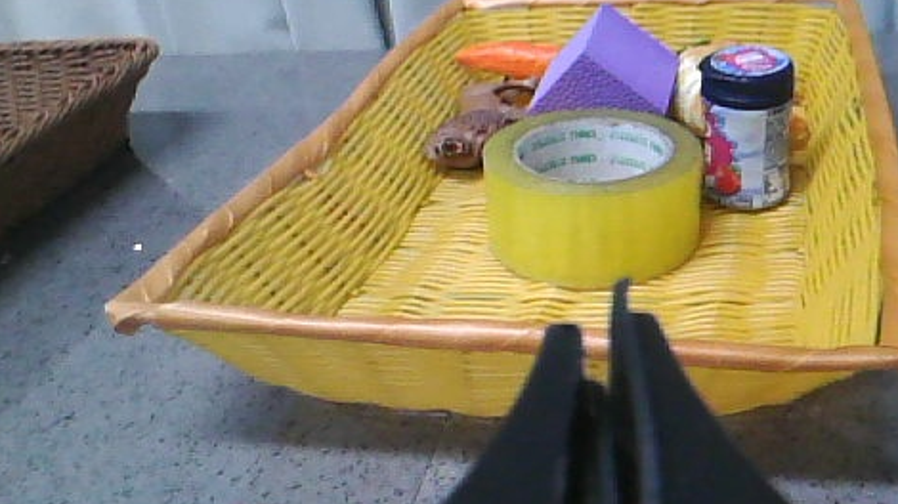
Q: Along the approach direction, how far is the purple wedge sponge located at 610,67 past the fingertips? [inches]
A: Close to 16.0 in.
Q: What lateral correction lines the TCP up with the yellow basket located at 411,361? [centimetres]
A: My estimate is 6.8 cm left.
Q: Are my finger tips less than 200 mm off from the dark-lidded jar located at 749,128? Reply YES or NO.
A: NO
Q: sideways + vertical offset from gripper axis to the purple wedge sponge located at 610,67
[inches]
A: Move 0.3 in right and 3.1 in down.
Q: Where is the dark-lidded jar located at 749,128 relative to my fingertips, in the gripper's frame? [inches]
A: It's 3.1 in right, 3.8 in down and 14.0 in forward.
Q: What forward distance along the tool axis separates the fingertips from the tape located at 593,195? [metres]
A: That'd be 0.294 m.
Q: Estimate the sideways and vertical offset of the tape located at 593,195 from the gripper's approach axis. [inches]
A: The alignment correction needed for the tape located at 593,195 in gripper coordinates is 0.1 in left and 4.2 in down.
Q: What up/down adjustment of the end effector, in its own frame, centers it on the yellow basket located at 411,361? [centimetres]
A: The up/down offset of the yellow basket located at 411,361 from the tool axis, in the tool frame, is 12.7 cm down.
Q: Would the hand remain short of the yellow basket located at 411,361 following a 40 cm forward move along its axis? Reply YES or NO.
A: NO
